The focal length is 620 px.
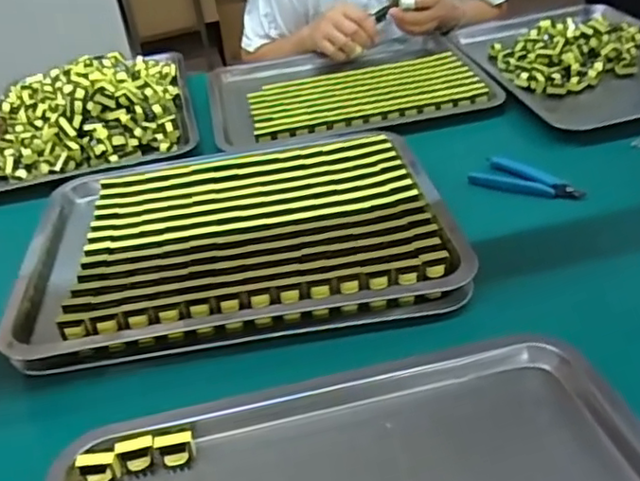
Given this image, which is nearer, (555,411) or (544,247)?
(555,411)

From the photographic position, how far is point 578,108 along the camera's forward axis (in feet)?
2.69

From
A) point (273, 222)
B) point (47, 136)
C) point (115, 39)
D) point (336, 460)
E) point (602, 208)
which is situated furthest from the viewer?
point (115, 39)

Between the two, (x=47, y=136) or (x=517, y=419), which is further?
(x=47, y=136)

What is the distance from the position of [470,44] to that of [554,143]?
1.028 ft

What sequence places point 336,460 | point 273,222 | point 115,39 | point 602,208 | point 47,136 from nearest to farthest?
point 336,460 < point 273,222 < point 602,208 < point 47,136 < point 115,39

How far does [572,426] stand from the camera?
0.42m

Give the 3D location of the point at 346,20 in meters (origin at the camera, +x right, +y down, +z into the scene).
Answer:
(0.039, -0.329, 0.932)

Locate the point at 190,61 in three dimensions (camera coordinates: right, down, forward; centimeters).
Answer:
(-56.1, -77.8, 270.3)

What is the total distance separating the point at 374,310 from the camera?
1.751 feet

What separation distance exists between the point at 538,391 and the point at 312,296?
185mm

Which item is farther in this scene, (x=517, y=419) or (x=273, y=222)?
(x=273, y=222)

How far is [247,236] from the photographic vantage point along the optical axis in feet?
1.89

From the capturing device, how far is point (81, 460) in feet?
1.33

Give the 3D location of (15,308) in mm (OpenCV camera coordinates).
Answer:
(-254, 56, 520)

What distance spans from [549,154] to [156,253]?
0.48 m

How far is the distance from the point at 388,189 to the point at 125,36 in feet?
7.51

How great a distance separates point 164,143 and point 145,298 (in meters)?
0.36

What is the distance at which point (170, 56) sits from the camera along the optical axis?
1.07 meters

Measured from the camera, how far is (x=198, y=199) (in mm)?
636

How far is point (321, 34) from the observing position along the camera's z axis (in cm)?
94.5

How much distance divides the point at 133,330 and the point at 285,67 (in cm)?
66.4

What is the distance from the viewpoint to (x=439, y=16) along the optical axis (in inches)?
37.65
